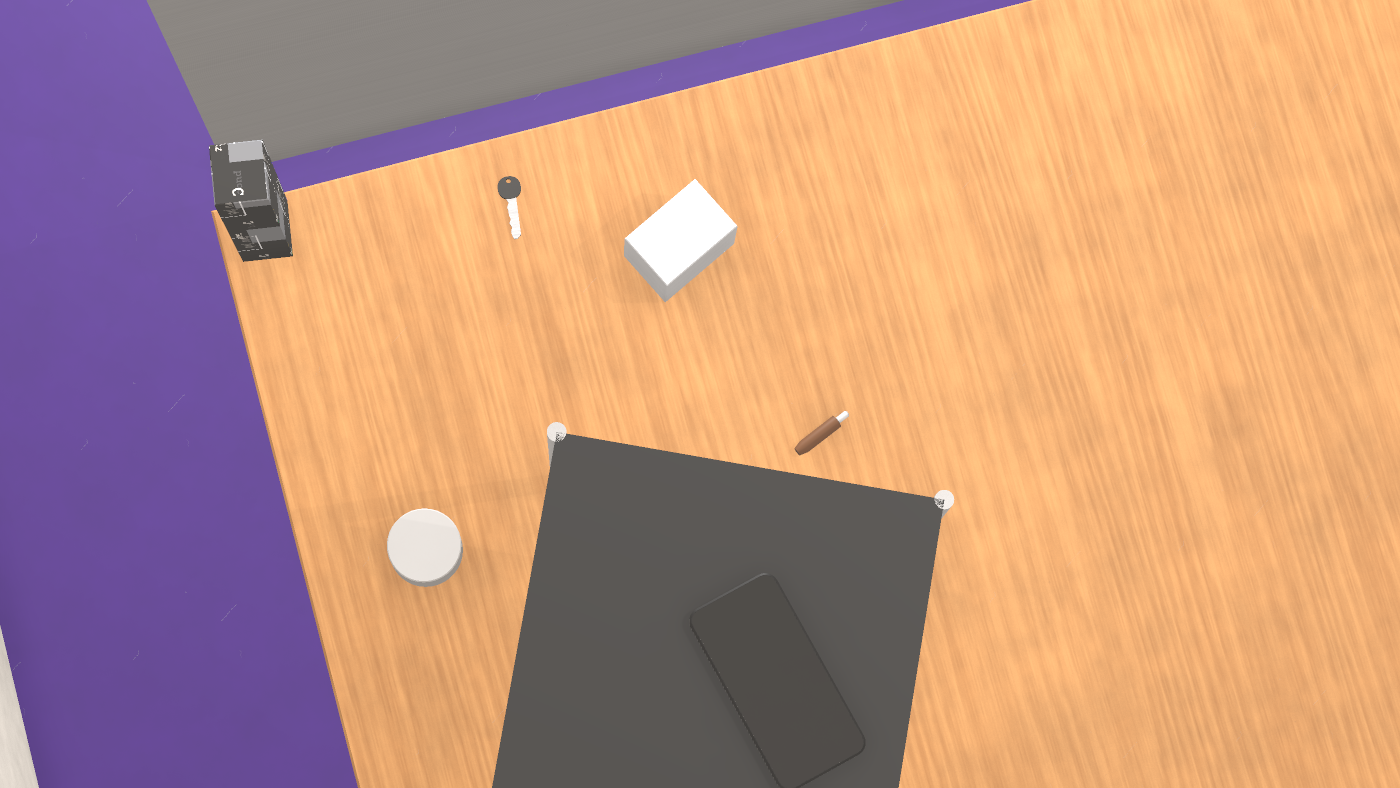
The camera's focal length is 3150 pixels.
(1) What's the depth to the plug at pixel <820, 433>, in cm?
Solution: 250 cm.
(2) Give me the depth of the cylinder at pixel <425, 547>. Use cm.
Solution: 246 cm.
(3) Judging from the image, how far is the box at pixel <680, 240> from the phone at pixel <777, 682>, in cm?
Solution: 41 cm.
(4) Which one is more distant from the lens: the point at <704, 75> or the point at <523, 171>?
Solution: The point at <704, 75>.
